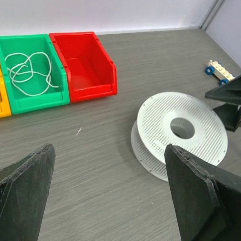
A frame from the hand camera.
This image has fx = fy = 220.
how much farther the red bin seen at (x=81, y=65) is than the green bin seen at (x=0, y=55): 15.4 cm.
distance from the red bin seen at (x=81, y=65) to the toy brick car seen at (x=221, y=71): 45.8 cm.
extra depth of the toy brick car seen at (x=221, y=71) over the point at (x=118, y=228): 33.0 cm.
